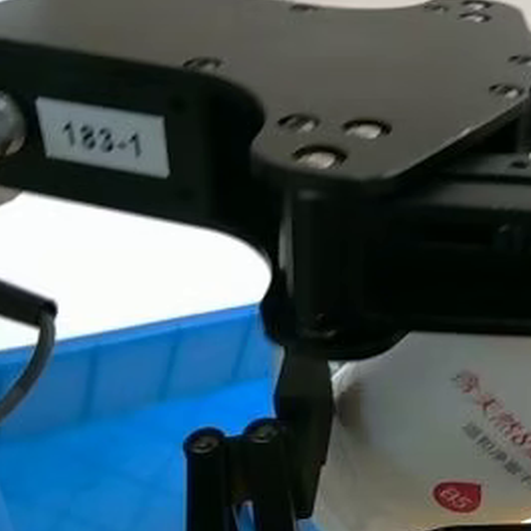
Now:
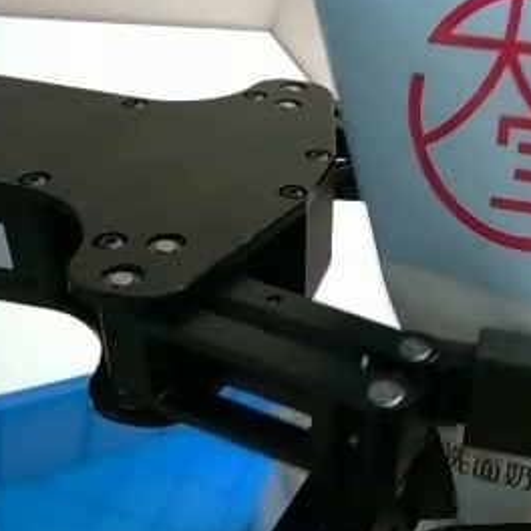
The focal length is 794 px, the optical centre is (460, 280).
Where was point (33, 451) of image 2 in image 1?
[35, 408]
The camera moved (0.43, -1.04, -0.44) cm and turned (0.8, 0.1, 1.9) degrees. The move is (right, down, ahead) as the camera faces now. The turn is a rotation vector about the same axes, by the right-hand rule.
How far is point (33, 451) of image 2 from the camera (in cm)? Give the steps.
Same point in image 1: (35, 408)
Lens distortion: too large to triangulate
Depth by eye ~ 43.1 cm
